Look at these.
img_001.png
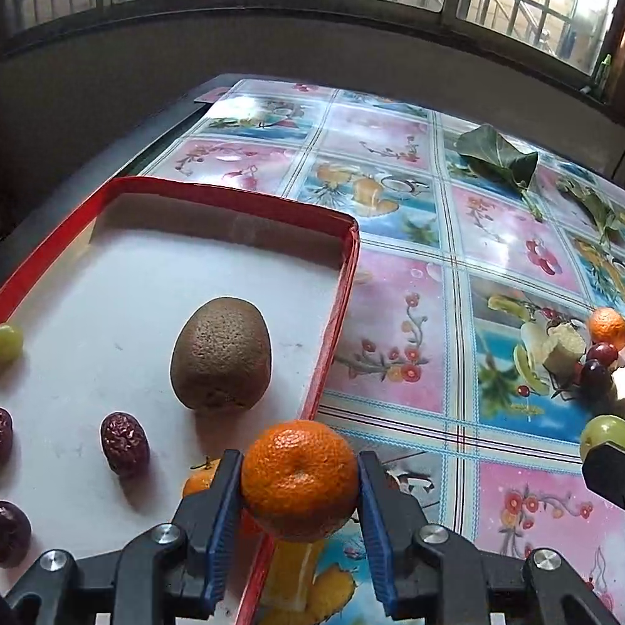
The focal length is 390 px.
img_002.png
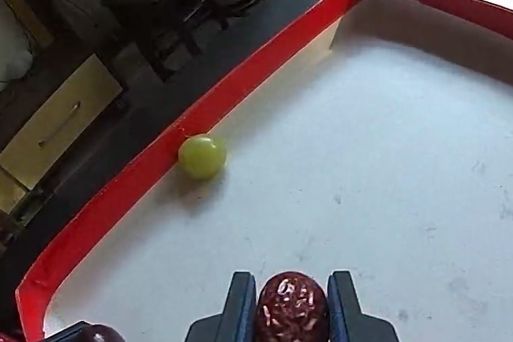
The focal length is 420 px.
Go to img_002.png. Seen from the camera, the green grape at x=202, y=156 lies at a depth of 0.22 metres.
